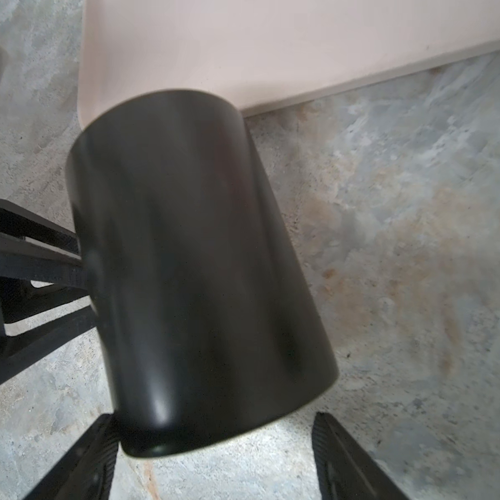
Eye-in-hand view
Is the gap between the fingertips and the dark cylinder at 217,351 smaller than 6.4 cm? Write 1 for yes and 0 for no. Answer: 1
